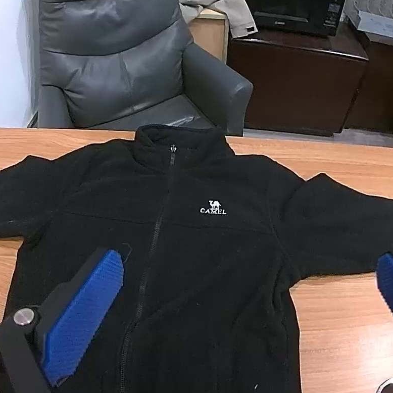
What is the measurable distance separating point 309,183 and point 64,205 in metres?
0.486

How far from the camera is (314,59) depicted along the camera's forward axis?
4.035 feet

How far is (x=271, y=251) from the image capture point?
505mm

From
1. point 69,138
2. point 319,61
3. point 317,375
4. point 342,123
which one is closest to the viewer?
point 317,375

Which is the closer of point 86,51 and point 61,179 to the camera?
point 61,179

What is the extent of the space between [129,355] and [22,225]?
326mm

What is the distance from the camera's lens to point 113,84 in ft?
3.560

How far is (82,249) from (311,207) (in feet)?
1.395

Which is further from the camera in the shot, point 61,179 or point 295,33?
point 295,33

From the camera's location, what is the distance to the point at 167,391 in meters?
0.384

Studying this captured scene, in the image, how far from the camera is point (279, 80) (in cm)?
135.0

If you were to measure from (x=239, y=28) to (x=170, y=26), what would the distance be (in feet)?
1.083

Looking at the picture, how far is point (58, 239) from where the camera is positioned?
533mm

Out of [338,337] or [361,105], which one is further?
[361,105]

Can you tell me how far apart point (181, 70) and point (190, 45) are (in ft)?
0.358

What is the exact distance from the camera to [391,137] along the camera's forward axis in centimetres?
157.5

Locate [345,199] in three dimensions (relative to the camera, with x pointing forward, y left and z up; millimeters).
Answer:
(544, -284, -10)

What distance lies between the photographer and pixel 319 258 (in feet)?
1.598

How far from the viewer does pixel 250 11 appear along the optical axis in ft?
3.983

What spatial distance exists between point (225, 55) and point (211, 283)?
1.186m

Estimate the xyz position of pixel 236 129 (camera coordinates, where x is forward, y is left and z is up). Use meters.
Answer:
(1.071, -0.141, 0.236)

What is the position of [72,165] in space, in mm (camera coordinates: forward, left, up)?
(625, 270, 60)

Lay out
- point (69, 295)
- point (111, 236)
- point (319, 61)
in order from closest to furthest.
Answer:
point (69, 295)
point (111, 236)
point (319, 61)
